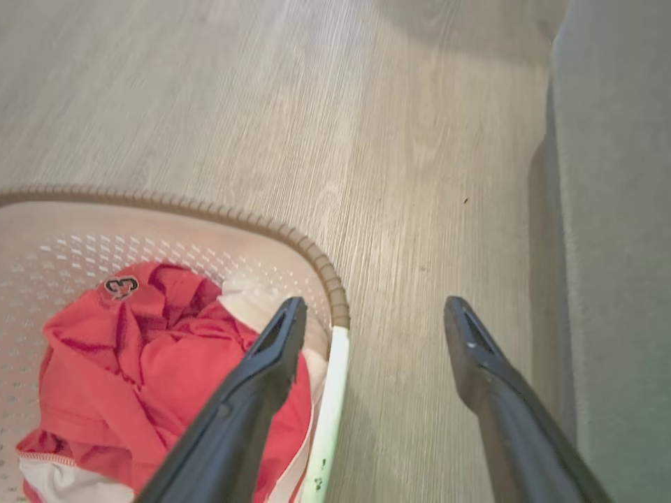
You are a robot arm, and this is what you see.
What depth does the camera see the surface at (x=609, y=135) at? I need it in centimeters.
The depth is 17.8 centimeters.
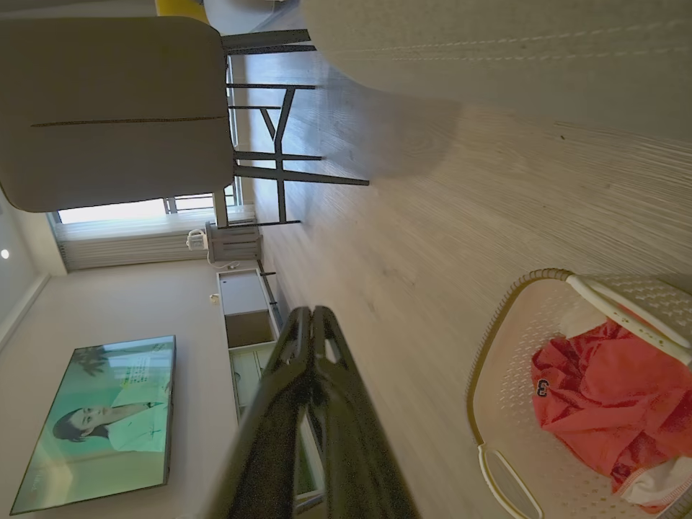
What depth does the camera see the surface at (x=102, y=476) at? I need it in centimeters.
The depth is 172.4 centimeters.
